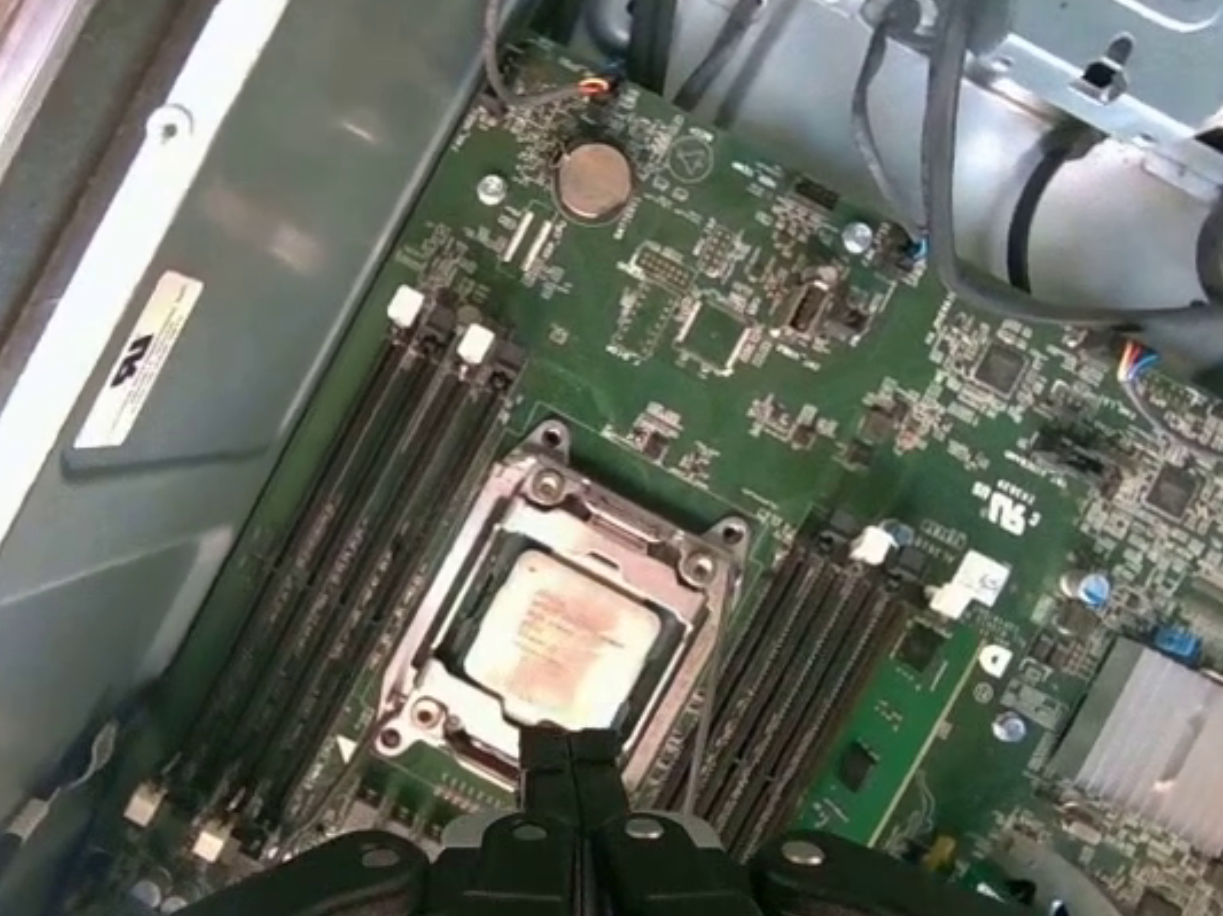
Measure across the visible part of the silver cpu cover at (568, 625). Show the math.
Real span ≈ 8.3 cm
Edges: (489, 777), (632, 502)
Span in pixels = sqrt((632 - 489)^2 + (777 - 502)^2) = 310 px
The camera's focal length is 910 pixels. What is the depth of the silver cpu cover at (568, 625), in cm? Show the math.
Depth = focal length * real span / span in pixels = 910 * 8.3 / 310 = 24.4 cm
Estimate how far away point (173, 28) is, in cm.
10.1
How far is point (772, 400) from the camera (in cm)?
24.9
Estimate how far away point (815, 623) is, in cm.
24.5
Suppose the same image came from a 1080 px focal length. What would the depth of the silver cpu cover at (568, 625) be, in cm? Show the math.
Depth = focal length * real span / span in pixels = 1080 * 8.3 / 310 = 28.9 cm
